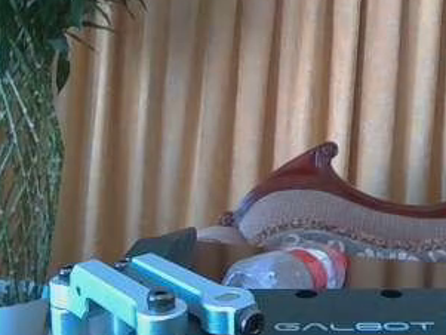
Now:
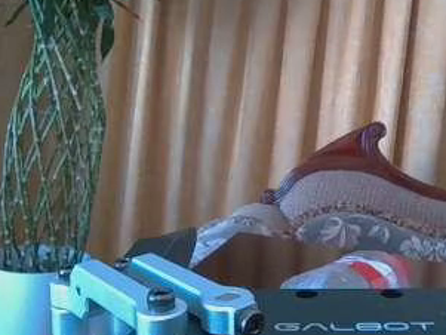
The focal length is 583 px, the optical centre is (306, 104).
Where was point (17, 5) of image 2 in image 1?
out of view
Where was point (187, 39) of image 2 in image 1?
[143, 69]
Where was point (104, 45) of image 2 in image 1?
[60, 77]
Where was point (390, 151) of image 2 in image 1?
[344, 169]
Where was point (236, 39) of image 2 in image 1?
[191, 67]
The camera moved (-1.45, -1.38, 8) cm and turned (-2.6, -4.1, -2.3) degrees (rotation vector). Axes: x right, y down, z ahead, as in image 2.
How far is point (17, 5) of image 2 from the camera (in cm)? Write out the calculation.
Match in image 1: out of view, so can't triangulate
Depth: about 252.8 cm
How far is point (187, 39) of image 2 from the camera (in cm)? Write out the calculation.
Match in image 1: (143, 69)
Lens distortion: small
Corrected for the turn = (143, 69) rotated by (2.6, 4.1, 2.3) degrees = (189, 38)
Parallax in x = 189 - 187 = 2 px, too small to triangulate
Depth: about 245.7 cm
